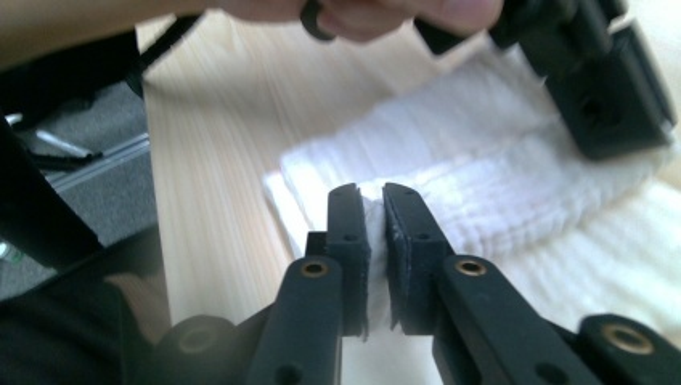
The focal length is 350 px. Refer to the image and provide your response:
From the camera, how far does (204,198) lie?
0.190 metres

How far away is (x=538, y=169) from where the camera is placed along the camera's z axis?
5.81 inches

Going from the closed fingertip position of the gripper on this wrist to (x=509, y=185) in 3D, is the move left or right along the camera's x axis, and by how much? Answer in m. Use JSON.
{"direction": "right", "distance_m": 0.059}

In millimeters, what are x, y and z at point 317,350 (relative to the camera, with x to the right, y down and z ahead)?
(-3, 22, 49)

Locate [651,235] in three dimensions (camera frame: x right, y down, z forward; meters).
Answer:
(0.123, 0.017, 0.137)

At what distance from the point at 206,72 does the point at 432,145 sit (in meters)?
0.181

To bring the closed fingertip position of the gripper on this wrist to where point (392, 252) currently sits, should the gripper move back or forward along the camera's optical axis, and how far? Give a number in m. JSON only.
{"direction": "back", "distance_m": 0.028}

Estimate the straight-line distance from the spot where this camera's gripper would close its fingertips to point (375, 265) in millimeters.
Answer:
24

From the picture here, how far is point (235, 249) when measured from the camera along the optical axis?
0.553 ft

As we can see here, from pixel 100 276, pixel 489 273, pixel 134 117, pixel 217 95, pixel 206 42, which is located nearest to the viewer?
pixel 489 273

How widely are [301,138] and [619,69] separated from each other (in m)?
0.145

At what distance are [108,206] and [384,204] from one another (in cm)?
126.4

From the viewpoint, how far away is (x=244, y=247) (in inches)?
6.63

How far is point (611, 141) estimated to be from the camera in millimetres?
123

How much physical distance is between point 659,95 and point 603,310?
77mm

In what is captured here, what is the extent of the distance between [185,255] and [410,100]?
14.1 centimetres

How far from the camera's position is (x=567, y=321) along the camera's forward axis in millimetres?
121

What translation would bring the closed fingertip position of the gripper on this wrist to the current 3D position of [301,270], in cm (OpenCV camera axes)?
(-1.6, 0.9, -4.4)

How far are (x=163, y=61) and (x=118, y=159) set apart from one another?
1.146 meters

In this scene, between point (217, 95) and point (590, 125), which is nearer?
point (590, 125)

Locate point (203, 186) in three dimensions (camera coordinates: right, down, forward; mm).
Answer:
(-77, -3, 196)

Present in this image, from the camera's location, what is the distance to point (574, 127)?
0.425 ft

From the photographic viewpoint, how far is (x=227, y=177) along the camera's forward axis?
196mm

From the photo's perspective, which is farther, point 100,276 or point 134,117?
point 134,117

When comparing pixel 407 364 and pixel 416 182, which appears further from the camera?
pixel 416 182

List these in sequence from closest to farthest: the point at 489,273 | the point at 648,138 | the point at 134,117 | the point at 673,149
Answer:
the point at 489,273 → the point at 648,138 → the point at 673,149 → the point at 134,117

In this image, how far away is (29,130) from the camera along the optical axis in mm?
1391
